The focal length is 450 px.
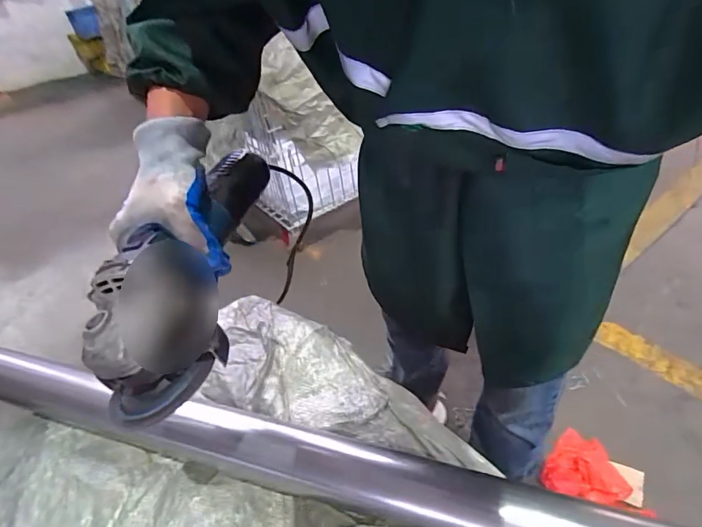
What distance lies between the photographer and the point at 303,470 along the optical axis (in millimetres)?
443

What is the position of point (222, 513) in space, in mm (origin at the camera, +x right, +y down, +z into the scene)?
(-122, 240, 443)

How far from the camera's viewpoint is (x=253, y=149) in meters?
1.58

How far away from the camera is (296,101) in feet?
4.72

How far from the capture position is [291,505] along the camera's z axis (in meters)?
0.44

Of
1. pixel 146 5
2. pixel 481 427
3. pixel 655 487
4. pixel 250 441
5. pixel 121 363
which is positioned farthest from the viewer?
pixel 655 487

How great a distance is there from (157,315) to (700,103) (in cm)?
37.2

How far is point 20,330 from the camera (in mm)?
1628

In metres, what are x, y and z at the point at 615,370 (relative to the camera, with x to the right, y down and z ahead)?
(0.708, 0.288, 1.142)

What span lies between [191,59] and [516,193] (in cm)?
34.7

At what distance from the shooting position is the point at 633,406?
1.06 m

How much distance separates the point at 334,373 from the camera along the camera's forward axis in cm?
55.0

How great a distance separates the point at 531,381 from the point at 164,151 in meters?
0.53

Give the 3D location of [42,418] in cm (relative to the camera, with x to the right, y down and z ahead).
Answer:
(-36.7, 18.7, 57.3)

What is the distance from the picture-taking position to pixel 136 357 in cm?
34.2

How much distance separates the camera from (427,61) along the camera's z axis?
0.740 ft

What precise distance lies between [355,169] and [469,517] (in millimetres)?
1432

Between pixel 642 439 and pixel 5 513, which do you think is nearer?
pixel 5 513

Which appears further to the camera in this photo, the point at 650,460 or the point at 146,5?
the point at 650,460

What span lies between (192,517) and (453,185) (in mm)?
432

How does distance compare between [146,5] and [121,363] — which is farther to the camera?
[146,5]

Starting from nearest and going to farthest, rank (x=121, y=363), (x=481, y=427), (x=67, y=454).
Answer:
1. (x=121, y=363)
2. (x=67, y=454)
3. (x=481, y=427)

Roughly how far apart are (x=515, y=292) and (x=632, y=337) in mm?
915
